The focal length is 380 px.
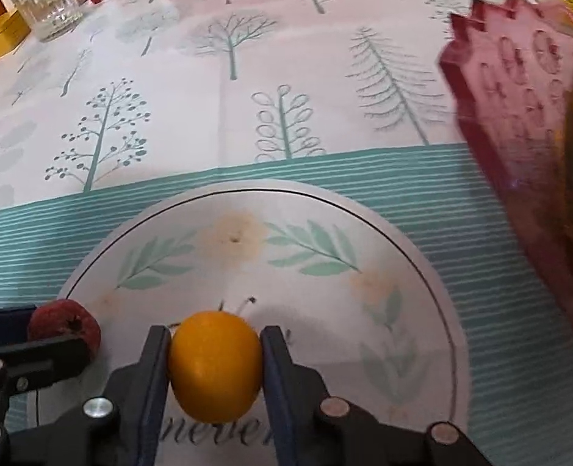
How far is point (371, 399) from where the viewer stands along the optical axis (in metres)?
0.134

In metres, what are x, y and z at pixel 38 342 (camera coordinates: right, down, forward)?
(-0.090, 0.042, 0.111)

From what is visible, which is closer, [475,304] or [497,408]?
[497,408]

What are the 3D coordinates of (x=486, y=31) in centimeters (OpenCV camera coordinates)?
(11.3, -10.6, 16.0)

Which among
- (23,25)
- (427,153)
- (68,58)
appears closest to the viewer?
(427,153)

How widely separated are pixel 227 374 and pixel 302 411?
2.7cm

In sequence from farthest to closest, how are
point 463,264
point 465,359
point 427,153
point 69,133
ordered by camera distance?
point 69,133 → point 427,153 → point 463,264 → point 465,359

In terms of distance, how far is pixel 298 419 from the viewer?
77 millimetres

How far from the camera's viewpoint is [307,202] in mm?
187

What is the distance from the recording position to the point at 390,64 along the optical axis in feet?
0.807

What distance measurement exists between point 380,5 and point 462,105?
0.251m

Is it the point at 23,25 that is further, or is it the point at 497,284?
the point at 23,25

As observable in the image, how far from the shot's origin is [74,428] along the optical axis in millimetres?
61

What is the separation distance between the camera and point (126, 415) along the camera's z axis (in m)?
0.072

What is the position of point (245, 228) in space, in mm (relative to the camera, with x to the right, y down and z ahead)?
(-20, -2, 183)

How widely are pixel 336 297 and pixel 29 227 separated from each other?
0.637 feet

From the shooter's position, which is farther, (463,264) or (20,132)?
(20,132)

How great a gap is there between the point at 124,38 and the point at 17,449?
39.5 cm

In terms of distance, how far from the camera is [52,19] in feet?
1.214

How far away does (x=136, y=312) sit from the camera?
6.43 inches

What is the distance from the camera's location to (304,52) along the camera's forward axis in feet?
0.866

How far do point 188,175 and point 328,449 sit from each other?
17.1 cm

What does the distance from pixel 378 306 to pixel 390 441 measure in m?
0.086
